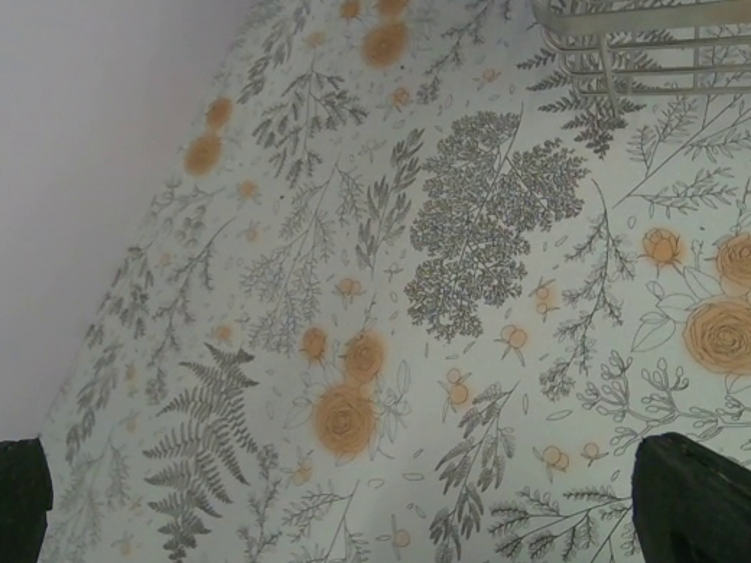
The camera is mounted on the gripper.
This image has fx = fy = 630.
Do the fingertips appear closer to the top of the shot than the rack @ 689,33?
No.
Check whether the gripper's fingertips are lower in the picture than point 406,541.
No.
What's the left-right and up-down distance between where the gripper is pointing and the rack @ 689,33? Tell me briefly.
21.0 centimeters to the right and 3.0 centimeters up to line up with the rack @ 689,33.
